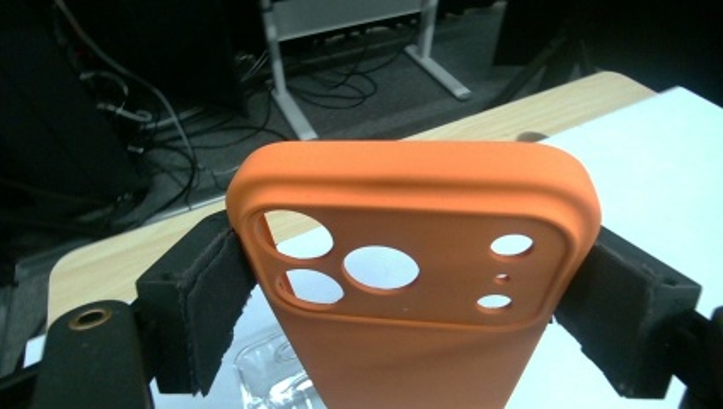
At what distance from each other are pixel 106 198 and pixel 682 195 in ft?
4.613

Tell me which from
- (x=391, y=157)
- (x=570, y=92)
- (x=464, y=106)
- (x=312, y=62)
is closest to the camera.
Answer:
(x=391, y=157)

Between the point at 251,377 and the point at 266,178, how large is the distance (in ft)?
0.813

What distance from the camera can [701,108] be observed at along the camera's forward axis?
48.7cm

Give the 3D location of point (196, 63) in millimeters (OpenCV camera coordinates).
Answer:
(-580, -498, 1308)

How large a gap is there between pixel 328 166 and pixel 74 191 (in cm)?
133.6

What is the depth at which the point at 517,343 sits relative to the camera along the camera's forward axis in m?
0.090

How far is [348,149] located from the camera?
2.79 inches

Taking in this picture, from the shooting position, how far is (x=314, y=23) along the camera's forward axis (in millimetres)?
1561

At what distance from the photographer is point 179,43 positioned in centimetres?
125.8

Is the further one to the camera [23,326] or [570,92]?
[23,326]

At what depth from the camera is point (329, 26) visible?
160.2cm

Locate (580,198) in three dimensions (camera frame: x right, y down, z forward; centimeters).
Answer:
(3.8, -0.1, 6.3)

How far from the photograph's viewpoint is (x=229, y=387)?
26.7 cm

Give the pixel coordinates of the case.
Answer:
(410, 282)

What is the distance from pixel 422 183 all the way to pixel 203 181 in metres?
1.415

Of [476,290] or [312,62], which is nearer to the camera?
[476,290]

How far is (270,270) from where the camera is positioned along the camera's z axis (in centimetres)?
8.7
